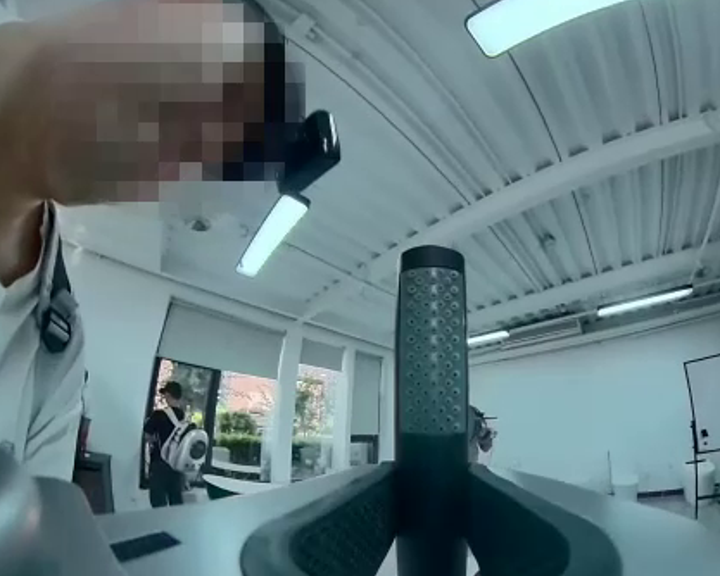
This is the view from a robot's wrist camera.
what is distance of the point at (195,259) to the camera
Report lengths in centimeters. Roughly is fine.
296 centimeters.

Need depth of the point at (643,219) from the camera. Report lengths in centimeters. Roughly is fine.
144 centimeters.

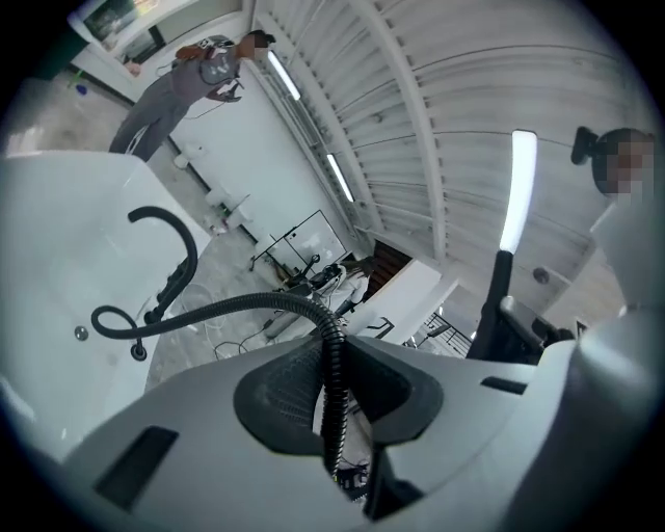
what is distance of the point at (442,258) to the camera
Report lengths in centimeters. Roughly is fine.
254 centimeters.

Need depth of the point at (466,250) from the camera. Report lengths in centimeters. Roughly is fine.
205 centimeters.

